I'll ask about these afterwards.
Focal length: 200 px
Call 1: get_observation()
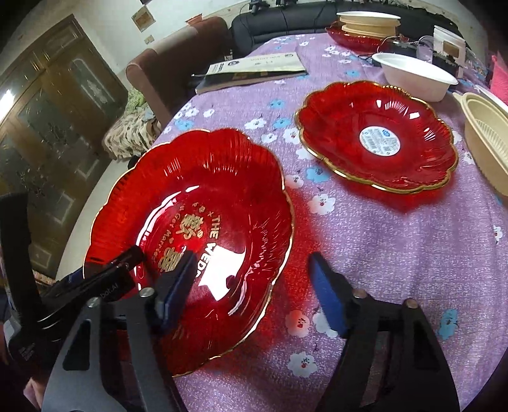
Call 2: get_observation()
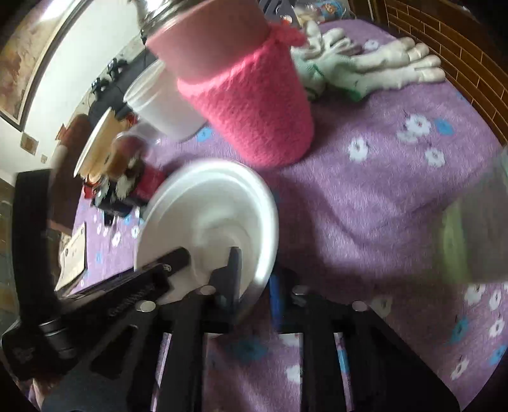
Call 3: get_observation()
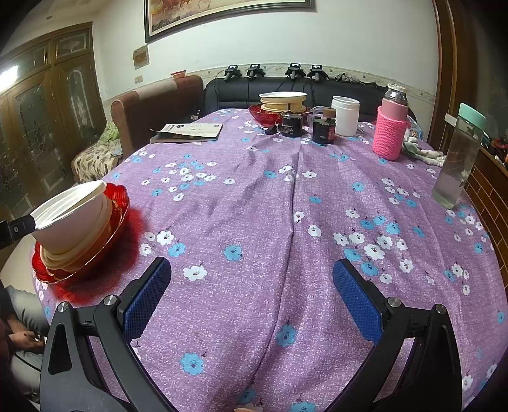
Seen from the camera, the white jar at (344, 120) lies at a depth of 17.6 in.
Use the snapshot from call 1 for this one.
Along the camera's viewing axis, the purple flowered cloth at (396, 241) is 4.2 in out.
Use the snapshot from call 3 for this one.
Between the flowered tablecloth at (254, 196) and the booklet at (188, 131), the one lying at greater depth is the booklet.
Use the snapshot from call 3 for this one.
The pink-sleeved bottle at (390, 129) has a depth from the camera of 12.7 in.
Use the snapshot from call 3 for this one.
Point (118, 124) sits 42.2 in from the camera.
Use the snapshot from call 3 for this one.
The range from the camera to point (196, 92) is 62.1 in.
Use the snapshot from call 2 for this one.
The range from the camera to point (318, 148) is 6.1 in.
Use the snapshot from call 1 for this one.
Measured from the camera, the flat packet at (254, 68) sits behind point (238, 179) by 5.0 in.
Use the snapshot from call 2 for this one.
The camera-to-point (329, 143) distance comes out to 6.0 in.
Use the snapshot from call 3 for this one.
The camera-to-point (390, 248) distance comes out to 7.7 in.
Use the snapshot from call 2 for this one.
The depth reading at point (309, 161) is 6.1 in.
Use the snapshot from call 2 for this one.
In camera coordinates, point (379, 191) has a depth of 4.8 in.
